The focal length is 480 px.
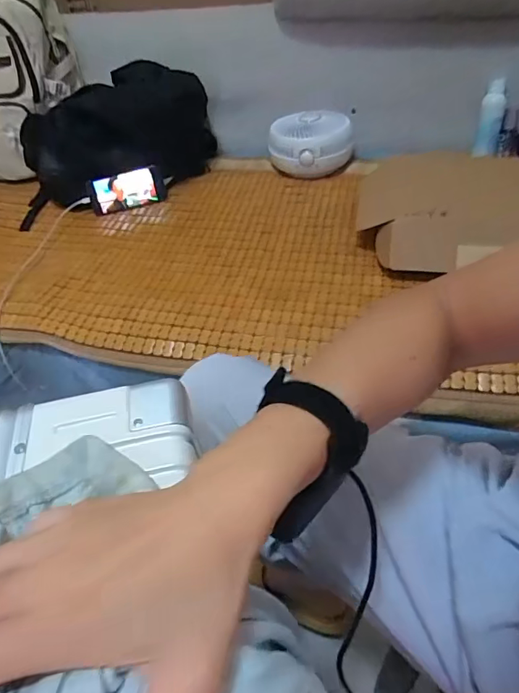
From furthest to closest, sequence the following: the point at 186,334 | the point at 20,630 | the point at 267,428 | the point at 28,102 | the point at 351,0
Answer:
the point at 28,102, the point at 351,0, the point at 186,334, the point at 267,428, the point at 20,630

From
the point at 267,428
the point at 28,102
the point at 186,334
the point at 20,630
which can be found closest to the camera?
the point at 20,630

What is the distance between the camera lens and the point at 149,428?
0.344 m

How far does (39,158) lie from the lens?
1039 millimetres

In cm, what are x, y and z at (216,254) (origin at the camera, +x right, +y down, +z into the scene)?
(-8.6, -18.7, 94.1)

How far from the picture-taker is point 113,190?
3.431 feet

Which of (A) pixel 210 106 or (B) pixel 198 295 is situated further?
(A) pixel 210 106

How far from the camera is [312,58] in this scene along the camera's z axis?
1.109 m

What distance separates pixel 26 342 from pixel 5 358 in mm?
68

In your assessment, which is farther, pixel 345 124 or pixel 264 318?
pixel 345 124

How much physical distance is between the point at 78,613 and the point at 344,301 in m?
0.664

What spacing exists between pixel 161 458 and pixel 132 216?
845mm

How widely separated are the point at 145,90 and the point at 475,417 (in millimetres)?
956

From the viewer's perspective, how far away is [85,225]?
41.18 inches

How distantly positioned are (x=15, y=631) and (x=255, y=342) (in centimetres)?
58.0

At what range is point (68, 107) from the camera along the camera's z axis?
0.966m

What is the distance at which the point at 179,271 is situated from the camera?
91.0 centimetres

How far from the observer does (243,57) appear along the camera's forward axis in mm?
1089

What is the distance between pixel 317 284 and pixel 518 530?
1.727 feet

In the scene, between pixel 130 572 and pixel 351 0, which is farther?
pixel 351 0

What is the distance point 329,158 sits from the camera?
3.404 ft

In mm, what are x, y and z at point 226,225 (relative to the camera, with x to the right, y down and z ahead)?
(-71, -262, 999)

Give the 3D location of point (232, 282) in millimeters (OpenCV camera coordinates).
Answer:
(-51, -121, 866)
